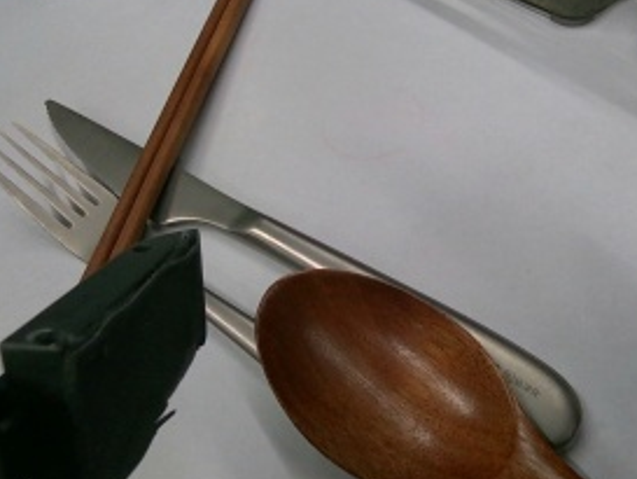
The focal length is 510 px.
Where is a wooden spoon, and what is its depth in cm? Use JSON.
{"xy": [386, 382], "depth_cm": 11.4}
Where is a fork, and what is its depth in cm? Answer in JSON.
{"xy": [73, 218], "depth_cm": 17.7}
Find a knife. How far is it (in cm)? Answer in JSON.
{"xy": [194, 204], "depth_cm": 17.1}
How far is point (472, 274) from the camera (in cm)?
14.7
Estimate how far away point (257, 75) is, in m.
0.220
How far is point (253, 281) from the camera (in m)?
0.154
